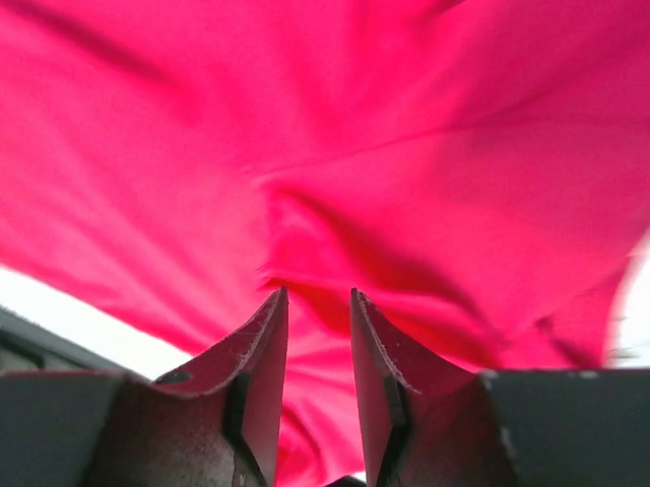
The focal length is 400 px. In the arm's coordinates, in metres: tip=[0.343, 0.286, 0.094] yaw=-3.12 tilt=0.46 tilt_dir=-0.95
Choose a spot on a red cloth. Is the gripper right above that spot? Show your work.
Red cloth: at (437, 156)
Where the gripper would land: (357, 216)
Offset right in the picture ≈ 0.037 m
Offset up in the picture ≈ 0.038 m
Picture right, in the arm's axes = (cos(yaw), sin(yaw)) = (cos(-3.12), sin(-3.12)) = (-1.000, -0.022)
Picture up, in the arm's axes = (-sin(yaw), cos(yaw)) = (0.022, -1.000)
Move = offset right × picture right + offset up × picture up = 0.037 × (-1.000, -0.022) + 0.038 × (0.022, -1.000) = (-0.036, -0.039) m
Target = tip + move = (0.343, 0.286) + (-0.036, -0.039) = (0.307, 0.247) m
Distance to move = √((-0.036)² + (-0.039)²) = 0.053 m
Lined up (within 0.02 m)? 0.053 ≥ 0.02, so no
